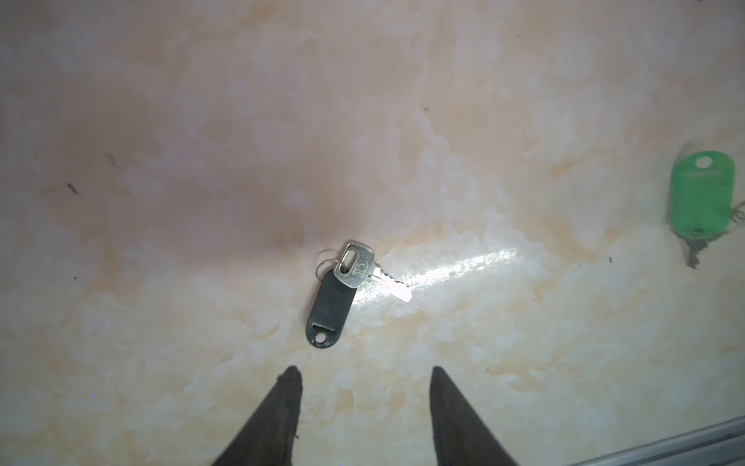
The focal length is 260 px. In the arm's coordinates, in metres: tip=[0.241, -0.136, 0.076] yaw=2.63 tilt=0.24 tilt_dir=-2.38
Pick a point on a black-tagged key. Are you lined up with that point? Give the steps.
Black-tagged key: pixel (342, 289)
Spot straight below the gripper: (351, 294)
Gap right in the picture ≈ -0.005 m
Gap up in the picture ≈ 0.003 m
Picture right, in the arm's axes = (cos(yaw), sin(yaw)) = (cos(2.63), sin(2.63)) = (-0.872, 0.490)
Picture up, in the arm's axes = (-sin(yaw), cos(yaw)) = (-0.490, -0.872)
Move = gap right × picture right + gap up × picture up = -0.005 × (-0.872, 0.490) + 0.003 × (-0.490, -0.872) = (0.003, -0.005) m
Target = tip + move = (0.241, -0.136) + (0.003, -0.005) = (0.244, -0.141) m
Length of the move = √(0.003² + (-0.005)²) = 0.006 m
Lined up (within 0.02 m)? 0.006 < 0.02, so yes
